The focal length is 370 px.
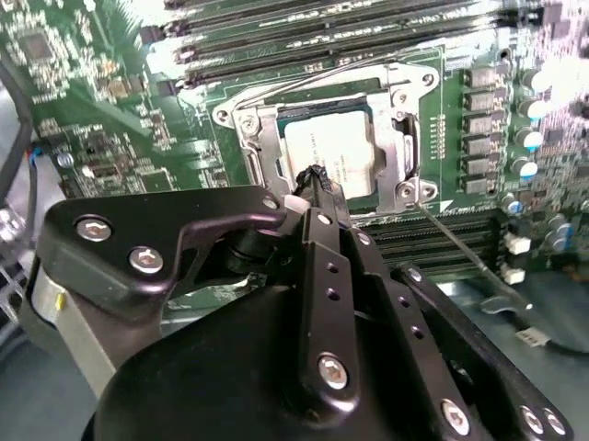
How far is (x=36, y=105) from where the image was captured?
17.6cm

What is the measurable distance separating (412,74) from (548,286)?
5.65 inches

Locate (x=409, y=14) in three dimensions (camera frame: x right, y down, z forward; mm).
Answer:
(48, -83, 147)

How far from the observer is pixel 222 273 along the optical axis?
10.6 centimetres

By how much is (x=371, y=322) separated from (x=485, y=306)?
0.140m

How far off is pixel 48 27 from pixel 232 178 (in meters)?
0.104

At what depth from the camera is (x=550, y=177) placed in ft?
0.601

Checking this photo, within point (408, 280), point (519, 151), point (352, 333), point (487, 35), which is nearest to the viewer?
point (352, 333)

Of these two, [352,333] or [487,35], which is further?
[487,35]

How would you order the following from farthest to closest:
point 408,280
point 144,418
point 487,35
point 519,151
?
point 519,151 > point 487,35 > point 408,280 > point 144,418

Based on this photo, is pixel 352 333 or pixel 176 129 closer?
pixel 352 333

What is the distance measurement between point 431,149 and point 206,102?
0.363 feet

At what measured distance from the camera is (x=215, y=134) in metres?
0.180

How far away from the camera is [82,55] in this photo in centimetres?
16.3

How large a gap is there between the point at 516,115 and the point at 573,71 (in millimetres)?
27

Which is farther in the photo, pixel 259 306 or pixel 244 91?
pixel 244 91

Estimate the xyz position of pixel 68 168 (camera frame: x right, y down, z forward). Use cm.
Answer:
(-12.0, -2.6, 19.3)

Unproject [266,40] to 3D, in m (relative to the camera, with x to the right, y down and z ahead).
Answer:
(-0.011, -0.075, 0.154)

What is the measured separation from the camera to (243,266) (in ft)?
0.359

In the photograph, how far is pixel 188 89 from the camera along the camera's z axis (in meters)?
0.169

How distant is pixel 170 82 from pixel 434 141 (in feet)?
0.418

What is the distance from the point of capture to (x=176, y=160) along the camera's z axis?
18.8cm

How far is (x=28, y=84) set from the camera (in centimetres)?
17.1
